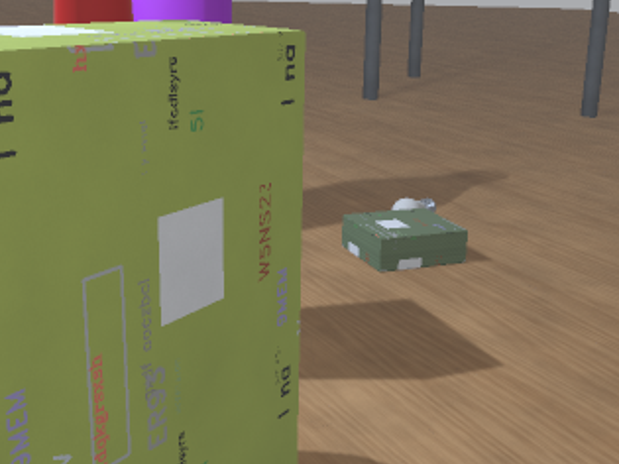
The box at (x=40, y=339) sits 25.2 cm from the camera.
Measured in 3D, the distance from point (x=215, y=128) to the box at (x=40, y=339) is 8.9 cm.
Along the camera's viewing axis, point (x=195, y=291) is 30.6 cm out.
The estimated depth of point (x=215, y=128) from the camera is 30.0 cm.
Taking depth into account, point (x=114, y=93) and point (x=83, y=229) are 3.9 cm apart.
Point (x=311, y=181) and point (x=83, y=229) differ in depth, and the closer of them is point (x=83, y=229).
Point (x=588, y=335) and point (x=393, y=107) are 98.8 cm apart.
